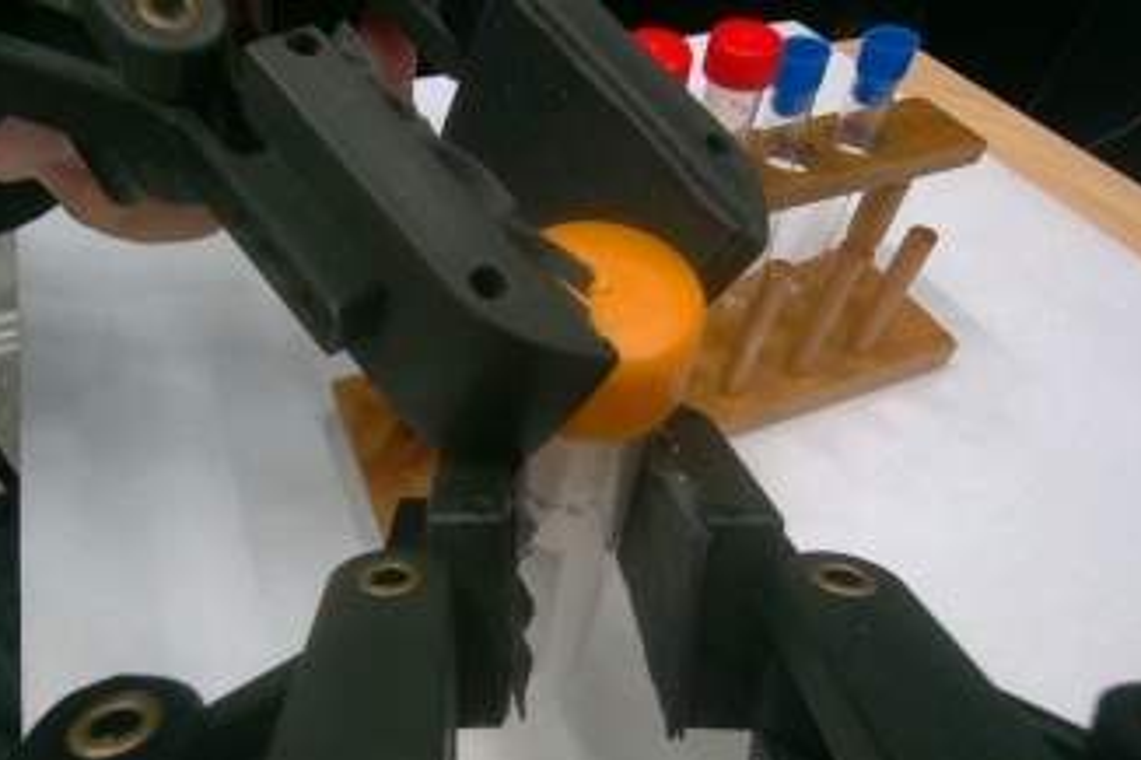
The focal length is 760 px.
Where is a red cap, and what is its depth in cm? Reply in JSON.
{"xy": [740, 61], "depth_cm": 20.7}
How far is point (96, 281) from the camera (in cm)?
33.3
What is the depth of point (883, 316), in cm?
28.0
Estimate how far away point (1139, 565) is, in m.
0.256
